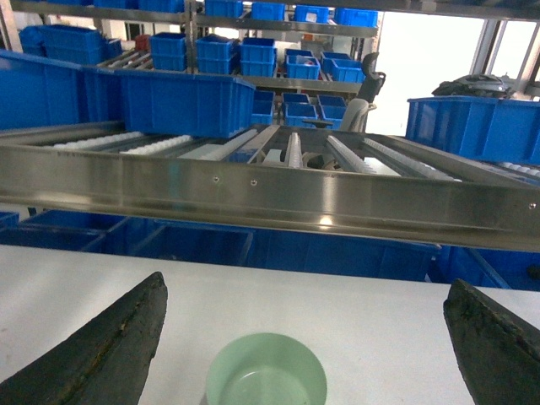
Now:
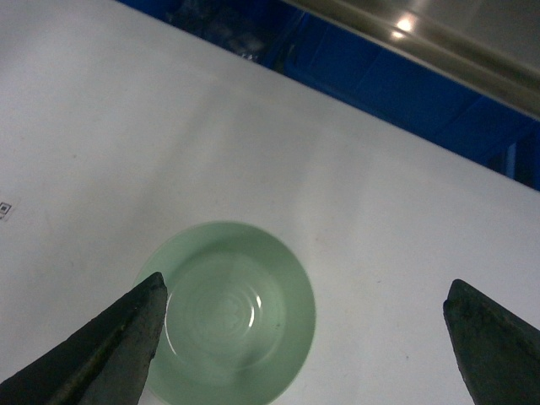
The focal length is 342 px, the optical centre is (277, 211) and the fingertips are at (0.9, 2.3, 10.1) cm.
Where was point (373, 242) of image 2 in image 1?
[344, 340]
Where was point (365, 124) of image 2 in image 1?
[312, 278]
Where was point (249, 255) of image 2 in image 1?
[269, 364]
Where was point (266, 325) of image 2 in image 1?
out of view
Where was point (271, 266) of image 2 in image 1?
[286, 367]
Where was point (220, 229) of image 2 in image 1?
[246, 343]
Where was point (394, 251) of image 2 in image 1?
[360, 342]
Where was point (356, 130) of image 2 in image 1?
[308, 282]
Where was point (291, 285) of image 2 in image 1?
[305, 372]
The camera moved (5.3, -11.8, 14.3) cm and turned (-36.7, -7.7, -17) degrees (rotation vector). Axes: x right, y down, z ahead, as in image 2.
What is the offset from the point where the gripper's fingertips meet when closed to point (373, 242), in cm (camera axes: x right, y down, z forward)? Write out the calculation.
Match in image 1: (344, 340)
Lens distortion: small
With the camera's turn undone = (344, 340) rotated by (36.7, 7.7, 17) degrees = (382, 137)
Disparity in y = 137 - 242 = -105 px
Pixels from centre = 137 - 211 = -74 px
Depth = (focal length * move down - pixels from centre * move ahead) / disparity = (342 * (-11.8) - (-74) * 14.3) / (-105) = (-4035.6 - (-1058.2)) / (-105) = -2977.4 / (-105) = 28.4 cm
Right of the camera = (x - centre x) * depth / focal length = (373 - 277) * 28.4 / 342 = 8.0 cm
Down from the camera = (y - centre y) * depth / focal length = (242 - 211) * 28.4 / 342 = 2.6 cm
Offset = (right, down, depth) - fingertips = (8.0, 2.6, 28.4) - (0.9, 2.3, 10.1) = (7.1, 0.3, 18.3) cm
Would the fingertips close on that exact spot? no
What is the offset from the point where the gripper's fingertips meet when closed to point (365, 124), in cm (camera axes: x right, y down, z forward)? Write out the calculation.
Match in image 1: (312, 278)
Lens distortion: small
With the camera's turn undone = (312, 278) rotated by (36.7, 7.7, 17) degrees = (377, 66)
Disparity in y = 66 - 124 = -58 px
Pixels from centre = 66 - 211 = -145 px
Depth = (focal length * move down - pixels from centre * move ahead) / disparity = (342 * (-11.8) - (-145) * 14.3) / (-58) = (-4035.6 - (-2073.5)) / (-58) = -1962.1 / (-58) = 33.8 cm
Right of the camera = (x - centre x) * depth / focal length = (365 - 277) * 33.8 / 342 = 8.7 cm
Down from the camera = (y - centre y) * depth / focal length = (124 - 211) * 33.8 / 342 = -8.6 cm
Offset = (right, down, depth) - fingertips = (8.7, -8.6, 33.8) - (0.9, 2.3, 10.1) = (7.8, -10.9, 23.7) cm
Would the fingertips close on that exact spot? no
